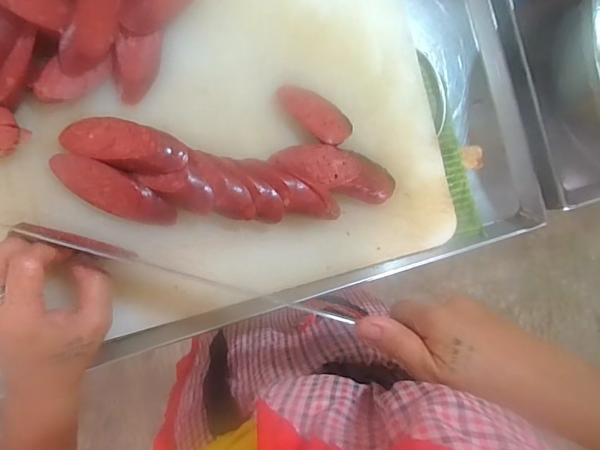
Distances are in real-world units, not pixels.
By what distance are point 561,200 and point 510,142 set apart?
3.08 inches

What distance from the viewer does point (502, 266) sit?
58.34 inches

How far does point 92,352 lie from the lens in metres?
0.302

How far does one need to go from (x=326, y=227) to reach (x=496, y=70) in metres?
0.241

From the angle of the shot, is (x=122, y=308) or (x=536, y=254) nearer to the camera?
(x=122, y=308)

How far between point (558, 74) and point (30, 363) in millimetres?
501

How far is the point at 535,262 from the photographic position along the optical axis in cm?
153.7

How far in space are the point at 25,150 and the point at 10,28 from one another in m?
0.090

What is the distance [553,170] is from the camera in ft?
1.456

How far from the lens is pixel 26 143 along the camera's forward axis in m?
0.332

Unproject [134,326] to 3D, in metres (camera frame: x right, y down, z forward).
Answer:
(-0.140, 0.085, 0.351)

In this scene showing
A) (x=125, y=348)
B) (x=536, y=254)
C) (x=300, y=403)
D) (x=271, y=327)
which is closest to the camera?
(x=300, y=403)

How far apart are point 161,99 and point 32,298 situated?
0.187 meters

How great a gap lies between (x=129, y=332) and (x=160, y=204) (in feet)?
0.370

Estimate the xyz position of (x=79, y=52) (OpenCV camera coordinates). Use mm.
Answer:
(-171, -134, 322)

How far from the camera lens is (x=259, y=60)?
37.2 centimetres

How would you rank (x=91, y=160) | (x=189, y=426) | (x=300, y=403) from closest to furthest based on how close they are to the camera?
(x=300, y=403), (x=91, y=160), (x=189, y=426)

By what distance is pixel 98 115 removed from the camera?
1.120ft

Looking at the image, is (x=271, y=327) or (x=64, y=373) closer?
(x=64, y=373)

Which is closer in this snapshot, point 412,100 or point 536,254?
point 412,100

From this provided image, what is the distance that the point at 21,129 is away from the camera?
33.0 cm

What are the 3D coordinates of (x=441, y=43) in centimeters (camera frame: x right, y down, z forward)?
(14.4, -18.5, 43.8)

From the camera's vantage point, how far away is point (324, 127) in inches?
14.32
